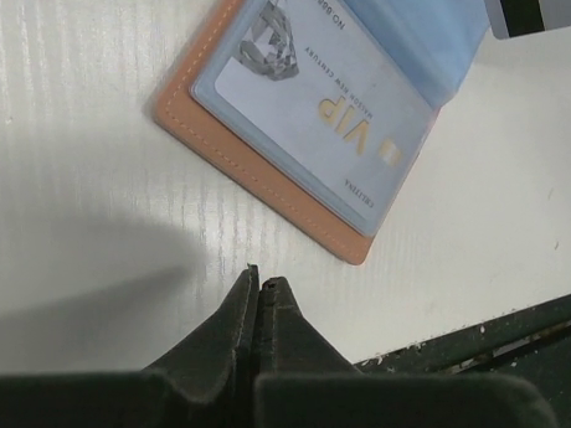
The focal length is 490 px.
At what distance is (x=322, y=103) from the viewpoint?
172mm

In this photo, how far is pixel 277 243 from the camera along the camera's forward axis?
0.593 ft

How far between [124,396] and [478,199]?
239 millimetres

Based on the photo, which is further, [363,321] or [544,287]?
[544,287]

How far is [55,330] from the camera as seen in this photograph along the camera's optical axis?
142 mm

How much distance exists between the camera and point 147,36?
144 mm

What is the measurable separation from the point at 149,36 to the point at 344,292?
0.122 m

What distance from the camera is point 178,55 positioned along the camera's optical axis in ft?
0.492

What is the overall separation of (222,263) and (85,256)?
0.046 metres

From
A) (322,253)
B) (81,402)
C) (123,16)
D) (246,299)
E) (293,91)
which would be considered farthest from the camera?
(322,253)

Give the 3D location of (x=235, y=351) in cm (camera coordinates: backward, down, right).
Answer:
(-8.6, 2.5, -0.9)

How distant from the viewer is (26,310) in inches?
5.38

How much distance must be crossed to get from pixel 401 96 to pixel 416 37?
0.023m

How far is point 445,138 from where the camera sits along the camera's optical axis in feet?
0.733

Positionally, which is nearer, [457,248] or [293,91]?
[293,91]

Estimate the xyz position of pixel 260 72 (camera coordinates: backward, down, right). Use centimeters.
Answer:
(-15.7, -4.5, -0.8)

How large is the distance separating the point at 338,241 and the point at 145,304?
0.076 metres

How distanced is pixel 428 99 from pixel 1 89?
0.501 feet

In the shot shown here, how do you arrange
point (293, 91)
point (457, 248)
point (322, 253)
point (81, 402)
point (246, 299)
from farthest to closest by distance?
point (457, 248) → point (322, 253) → point (293, 91) → point (246, 299) → point (81, 402)

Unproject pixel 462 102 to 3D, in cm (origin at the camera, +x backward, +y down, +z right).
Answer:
(-22.6, -5.2, 8.2)

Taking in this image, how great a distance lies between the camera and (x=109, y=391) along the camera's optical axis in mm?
32

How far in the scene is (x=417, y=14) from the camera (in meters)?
0.189

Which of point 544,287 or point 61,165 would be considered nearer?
point 61,165
